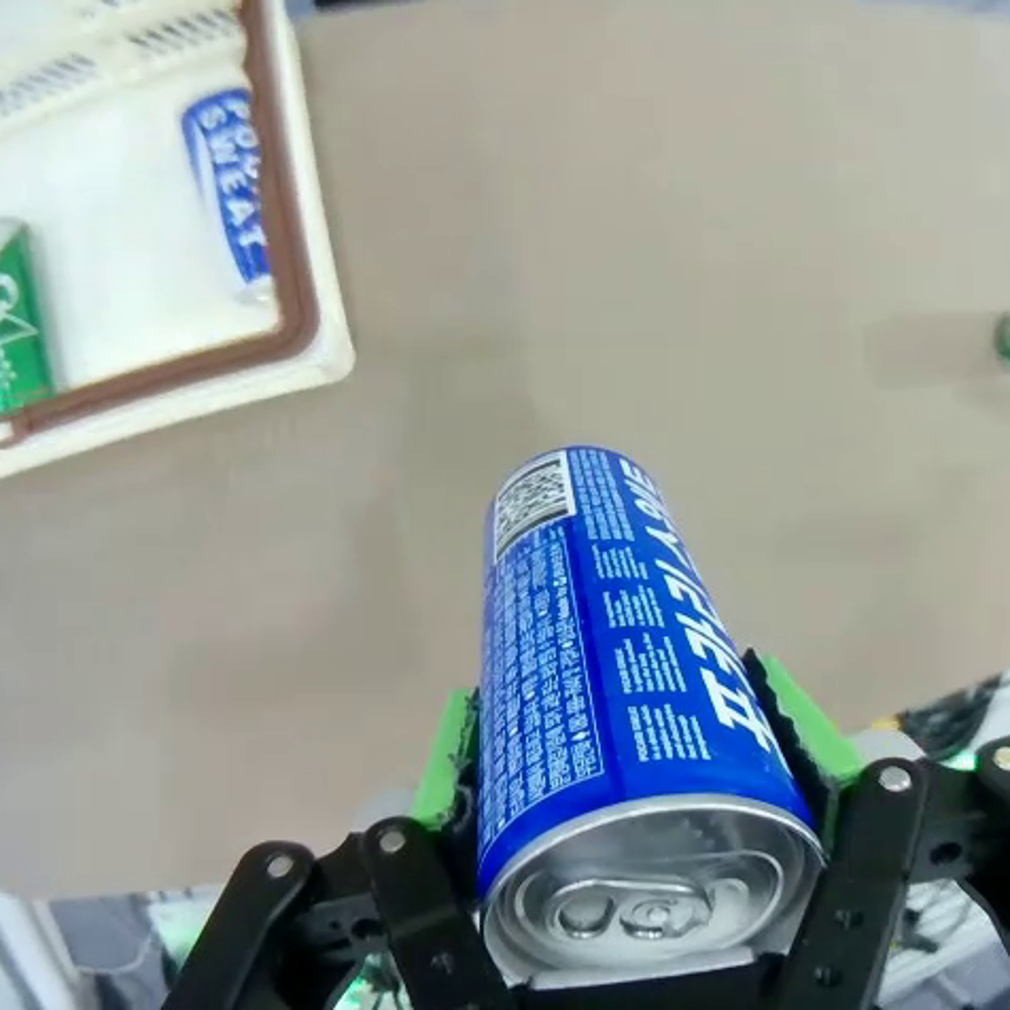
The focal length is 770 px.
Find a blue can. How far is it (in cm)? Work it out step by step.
Pixel: (610, 652)
Edge pixels: (478, 716), (757, 698)
Apparent size = √((757 − 478)² + (716 − 698)²) = 280 px
Real size ≈ 4.6 cm
Depth = focal length × real size / apparent size = 770 × 4.6 / 280 = 12.6 cm
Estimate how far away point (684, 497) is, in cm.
53.3
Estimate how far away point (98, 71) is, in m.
0.382
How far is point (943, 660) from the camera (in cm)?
59.6
